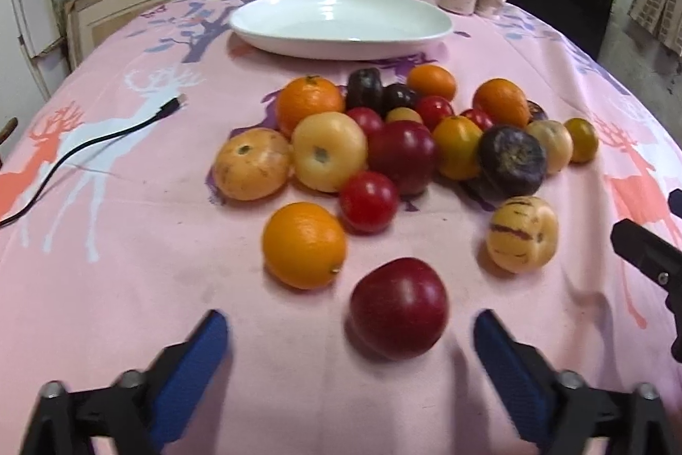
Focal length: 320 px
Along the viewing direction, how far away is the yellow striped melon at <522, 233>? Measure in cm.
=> Approx. 12.9 centimetres.
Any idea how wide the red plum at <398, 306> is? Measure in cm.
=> Approx. 3.8 centimetres.
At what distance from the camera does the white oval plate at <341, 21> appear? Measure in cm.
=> Approx. 34.5 centimetres.
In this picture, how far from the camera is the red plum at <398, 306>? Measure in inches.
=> Approx. 4.1 inches.
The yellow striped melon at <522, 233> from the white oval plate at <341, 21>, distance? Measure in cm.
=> Approx. 35.5 centimetres.
